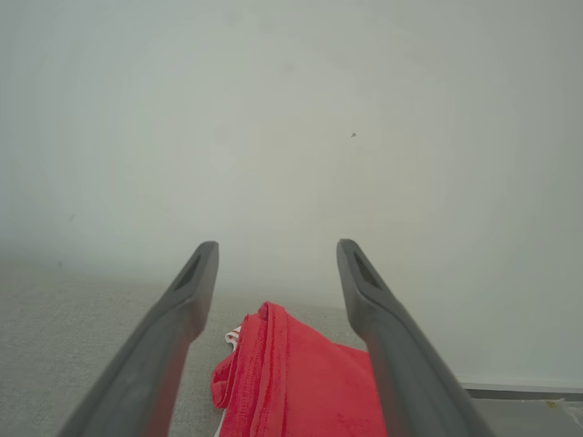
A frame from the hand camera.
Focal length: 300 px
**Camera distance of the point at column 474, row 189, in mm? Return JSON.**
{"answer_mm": 454}

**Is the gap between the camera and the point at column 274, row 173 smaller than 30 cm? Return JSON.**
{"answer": false}

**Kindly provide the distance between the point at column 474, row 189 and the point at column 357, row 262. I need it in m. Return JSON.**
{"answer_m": 0.445}

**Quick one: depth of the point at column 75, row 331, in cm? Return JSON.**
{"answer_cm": 25.4}

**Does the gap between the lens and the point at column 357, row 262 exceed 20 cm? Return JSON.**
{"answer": false}

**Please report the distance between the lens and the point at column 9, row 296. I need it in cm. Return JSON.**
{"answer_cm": 27.4}

